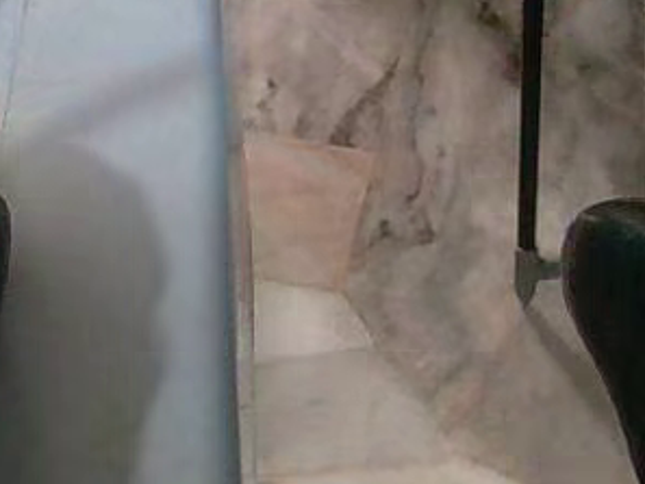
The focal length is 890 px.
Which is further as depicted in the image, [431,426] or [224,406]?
[431,426]

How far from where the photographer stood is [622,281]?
9.5 centimetres

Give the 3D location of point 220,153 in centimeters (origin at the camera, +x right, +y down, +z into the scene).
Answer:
(-1.3, -1.2, 11.4)

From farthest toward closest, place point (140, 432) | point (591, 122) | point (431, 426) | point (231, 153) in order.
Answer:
point (591, 122) > point (431, 426) > point (231, 153) > point (140, 432)

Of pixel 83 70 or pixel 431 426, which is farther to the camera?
pixel 431 426

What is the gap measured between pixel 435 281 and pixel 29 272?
88.2cm

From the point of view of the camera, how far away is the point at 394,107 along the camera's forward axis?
3.649 feet

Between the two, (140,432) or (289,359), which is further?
(289,359)

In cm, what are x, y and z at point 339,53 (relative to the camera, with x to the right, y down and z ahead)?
(2.2, -25.2, 117.0)

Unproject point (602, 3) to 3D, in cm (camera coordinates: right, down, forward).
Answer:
(37.8, -32.5, 121.6)

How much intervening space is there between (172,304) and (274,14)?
45.94 inches

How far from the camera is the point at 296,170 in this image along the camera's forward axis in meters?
1.057

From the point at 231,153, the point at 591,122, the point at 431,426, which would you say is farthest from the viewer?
the point at 591,122

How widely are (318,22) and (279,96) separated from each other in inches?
5.79

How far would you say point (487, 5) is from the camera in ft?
3.994

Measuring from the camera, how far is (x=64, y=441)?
3.47 inches

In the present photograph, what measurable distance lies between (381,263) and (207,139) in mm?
872

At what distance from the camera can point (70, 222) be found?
106mm

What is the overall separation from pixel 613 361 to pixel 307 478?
0.781 metres

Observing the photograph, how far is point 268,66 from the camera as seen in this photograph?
115.9 centimetres

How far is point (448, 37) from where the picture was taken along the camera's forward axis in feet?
3.880

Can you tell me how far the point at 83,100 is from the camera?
0.119m

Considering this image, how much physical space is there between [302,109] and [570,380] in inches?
17.86
